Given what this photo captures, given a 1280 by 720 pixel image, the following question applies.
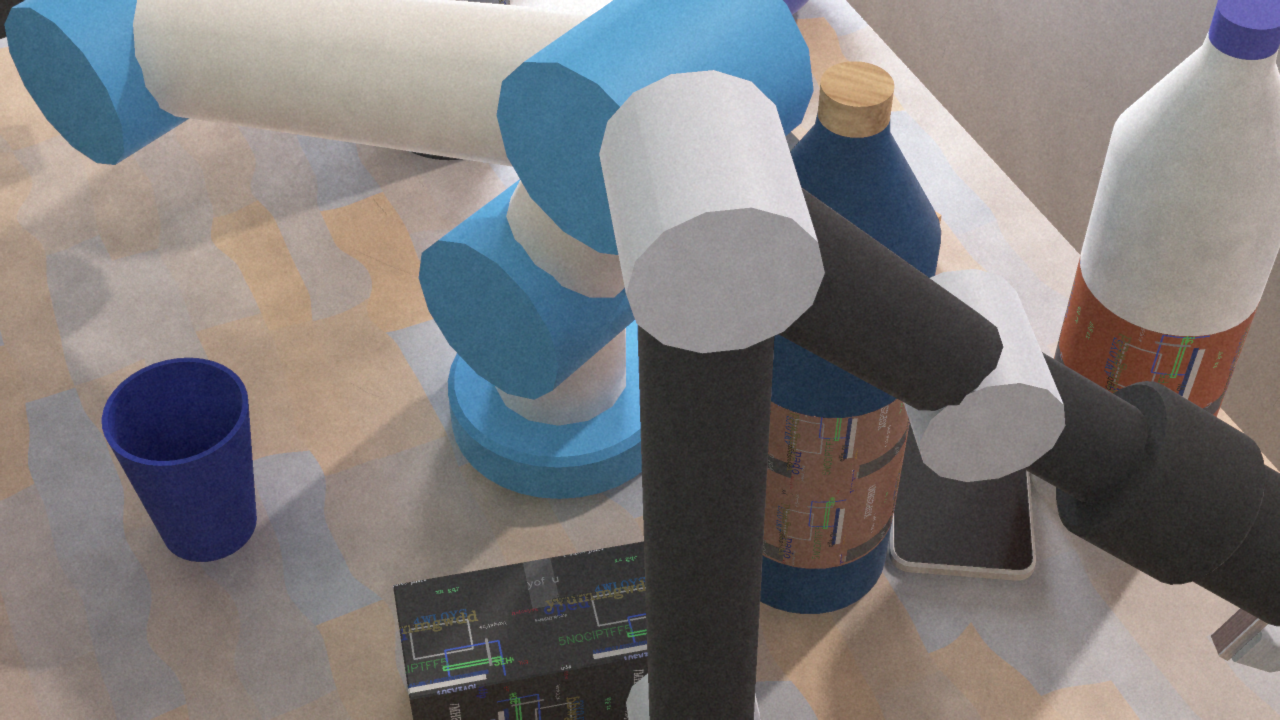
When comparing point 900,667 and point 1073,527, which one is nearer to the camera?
point 1073,527

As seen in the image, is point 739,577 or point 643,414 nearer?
point 643,414

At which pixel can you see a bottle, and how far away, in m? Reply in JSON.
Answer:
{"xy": [1183, 221], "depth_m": 0.765}

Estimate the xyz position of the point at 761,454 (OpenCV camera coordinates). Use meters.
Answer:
(0.040, 0.031, 0.560)

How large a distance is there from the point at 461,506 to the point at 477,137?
0.782ft

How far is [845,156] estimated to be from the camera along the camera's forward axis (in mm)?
702

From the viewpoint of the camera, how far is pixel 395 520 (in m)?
0.933

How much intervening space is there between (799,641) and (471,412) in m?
0.219

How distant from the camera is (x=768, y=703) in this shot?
0.854 meters

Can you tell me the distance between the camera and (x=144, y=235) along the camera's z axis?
1.090m

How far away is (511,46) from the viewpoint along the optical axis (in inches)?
30.25

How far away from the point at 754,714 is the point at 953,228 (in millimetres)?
468

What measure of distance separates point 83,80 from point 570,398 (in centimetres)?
30.9

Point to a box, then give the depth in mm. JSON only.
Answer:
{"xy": [527, 638], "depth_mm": 788}

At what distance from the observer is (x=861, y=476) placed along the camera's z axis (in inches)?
32.03

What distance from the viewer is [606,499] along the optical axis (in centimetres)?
94.3

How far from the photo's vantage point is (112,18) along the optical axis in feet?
2.957

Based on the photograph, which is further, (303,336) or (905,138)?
(905,138)

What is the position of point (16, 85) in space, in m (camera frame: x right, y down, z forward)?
(-0.437, -0.192, 1.196)
